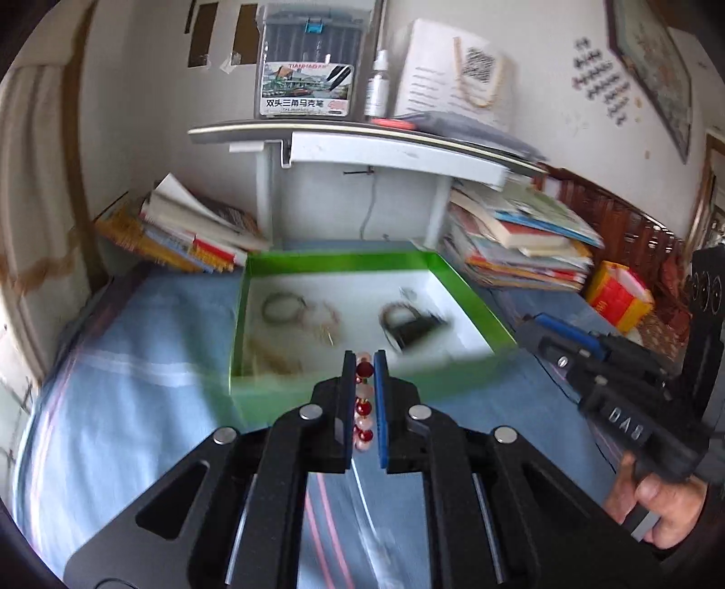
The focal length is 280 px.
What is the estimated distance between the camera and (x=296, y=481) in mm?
53

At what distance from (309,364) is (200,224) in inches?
10.35

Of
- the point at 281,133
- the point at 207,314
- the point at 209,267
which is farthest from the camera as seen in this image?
the point at 209,267

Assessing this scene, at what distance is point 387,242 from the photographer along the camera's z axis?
616mm

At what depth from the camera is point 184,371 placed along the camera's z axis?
0.25m

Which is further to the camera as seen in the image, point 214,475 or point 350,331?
point 350,331

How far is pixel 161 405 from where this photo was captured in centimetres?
21.3

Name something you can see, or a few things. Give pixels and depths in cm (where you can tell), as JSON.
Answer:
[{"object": "green box", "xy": [470, 303], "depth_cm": 33.6}, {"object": "dark ring-shaped bangle", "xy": [281, 307]}]

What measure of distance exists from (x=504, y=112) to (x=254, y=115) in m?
0.44

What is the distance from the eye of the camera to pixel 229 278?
0.40 m

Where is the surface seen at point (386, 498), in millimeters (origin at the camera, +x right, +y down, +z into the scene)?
(20, 175, 183)

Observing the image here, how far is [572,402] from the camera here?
265 mm

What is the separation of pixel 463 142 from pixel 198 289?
1.343 feet

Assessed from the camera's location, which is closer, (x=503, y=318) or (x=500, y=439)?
(x=500, y=439)

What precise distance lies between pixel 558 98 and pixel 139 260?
1.07 meters

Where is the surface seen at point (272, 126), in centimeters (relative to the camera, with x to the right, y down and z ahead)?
(-8.4, -15.1, 21.9)

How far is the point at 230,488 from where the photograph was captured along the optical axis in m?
0.05

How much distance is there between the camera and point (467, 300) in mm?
340
